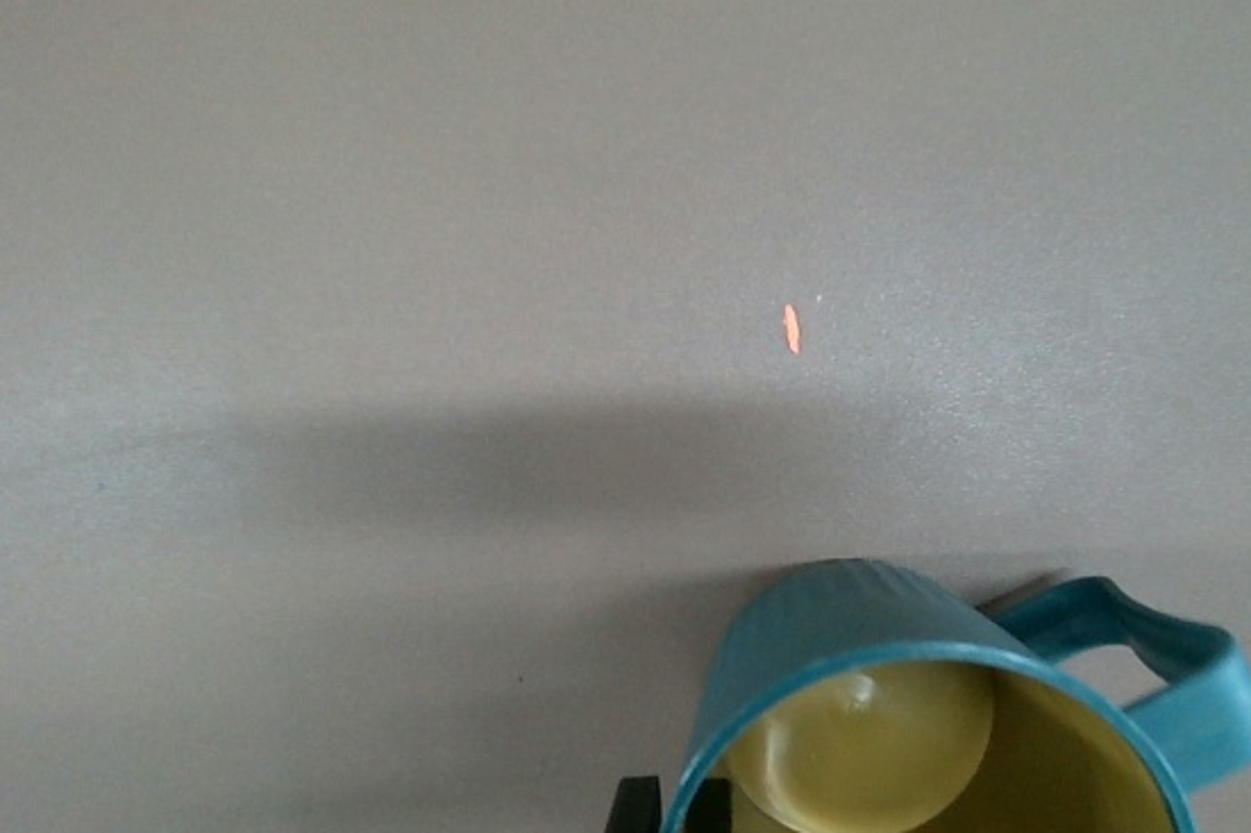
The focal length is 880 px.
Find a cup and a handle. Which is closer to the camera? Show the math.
Cup: pixel (911, 747), depth ≈ 20.9 cm
Handle: pixel (1208, 720), depth ≈ 15.4 cm
Compare the depths: 15.4 < 20.9
Answer: handle
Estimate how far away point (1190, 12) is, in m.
0.202
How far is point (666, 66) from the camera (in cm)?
20.8
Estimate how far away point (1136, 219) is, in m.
0.207
